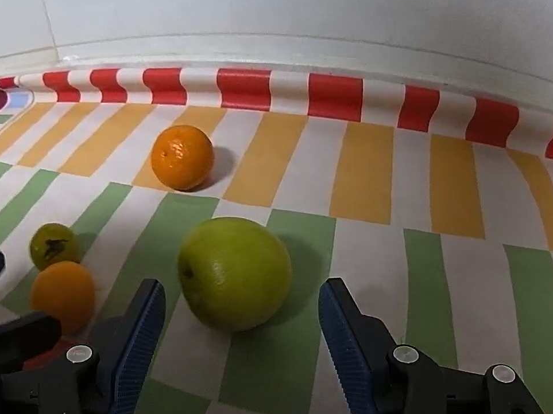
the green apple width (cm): 4.6
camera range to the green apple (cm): 13.0
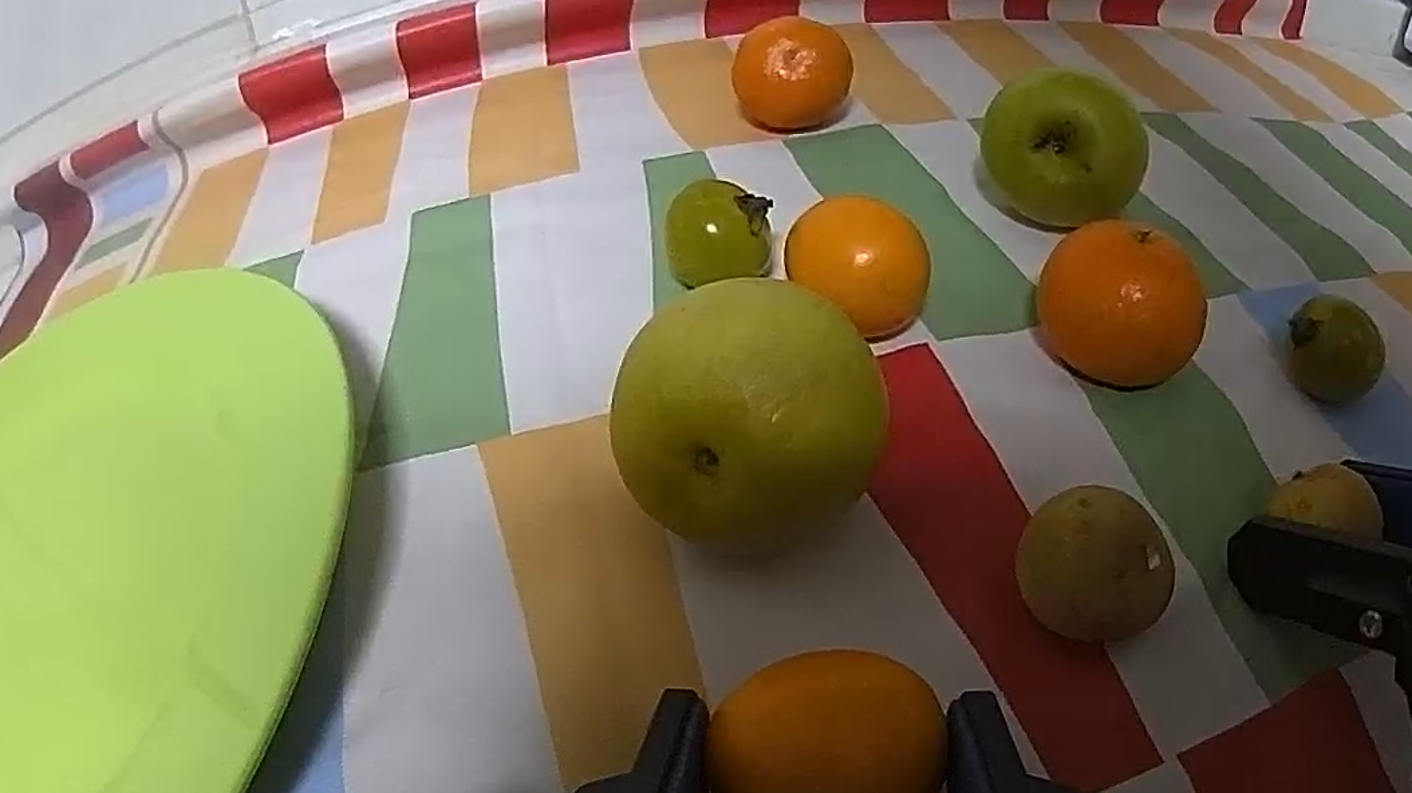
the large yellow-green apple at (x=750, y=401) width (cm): 4.7
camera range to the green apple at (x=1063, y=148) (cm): 20.6
